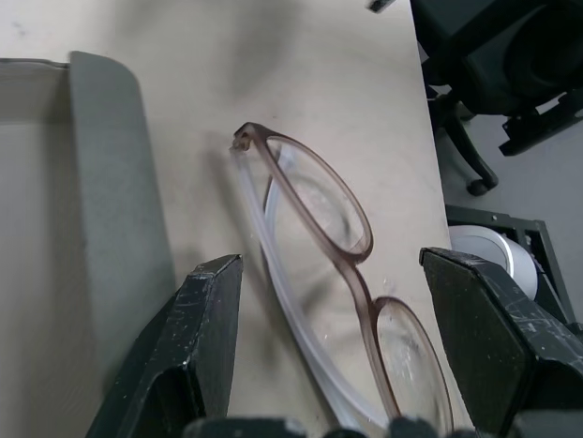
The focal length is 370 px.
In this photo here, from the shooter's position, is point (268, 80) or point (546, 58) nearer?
point (268, 80)

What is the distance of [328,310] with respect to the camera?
120 mm

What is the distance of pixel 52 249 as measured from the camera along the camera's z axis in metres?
0.101

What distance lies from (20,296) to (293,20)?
0.524 ft

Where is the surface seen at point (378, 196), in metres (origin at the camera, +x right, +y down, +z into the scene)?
(0.035, -0.009, 0.149)

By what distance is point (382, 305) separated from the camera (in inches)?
4.91

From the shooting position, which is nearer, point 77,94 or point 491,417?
point 491,417

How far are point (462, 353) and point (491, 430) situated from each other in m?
0.016

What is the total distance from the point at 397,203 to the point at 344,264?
4.4cm

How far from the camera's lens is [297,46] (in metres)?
0.172

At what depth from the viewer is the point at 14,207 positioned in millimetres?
102

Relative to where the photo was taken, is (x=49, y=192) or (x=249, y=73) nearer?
(x=49, y=192)

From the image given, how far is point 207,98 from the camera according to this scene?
0.143m

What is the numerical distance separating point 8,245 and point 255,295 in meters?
0.069

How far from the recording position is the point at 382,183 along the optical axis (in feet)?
0.504

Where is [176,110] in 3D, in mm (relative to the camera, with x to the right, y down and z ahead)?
(-42, -40, 136)

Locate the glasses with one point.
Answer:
[319,279]

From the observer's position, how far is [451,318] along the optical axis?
0.089 m
